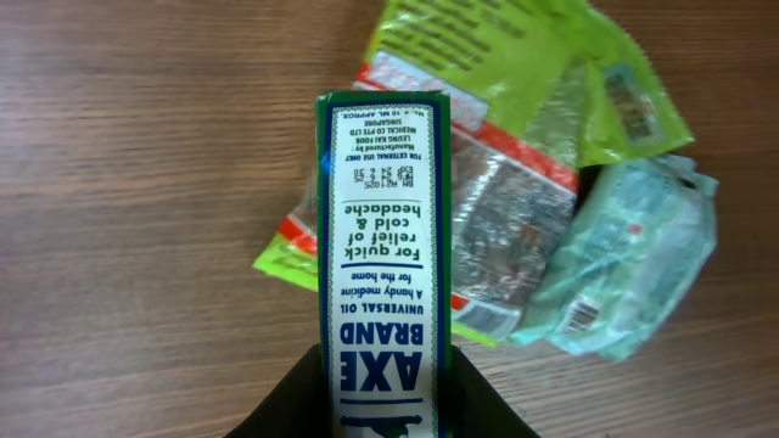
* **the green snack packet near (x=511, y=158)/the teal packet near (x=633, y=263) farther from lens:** teal packet
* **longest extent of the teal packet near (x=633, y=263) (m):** 0.12
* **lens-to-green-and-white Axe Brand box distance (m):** 0.08
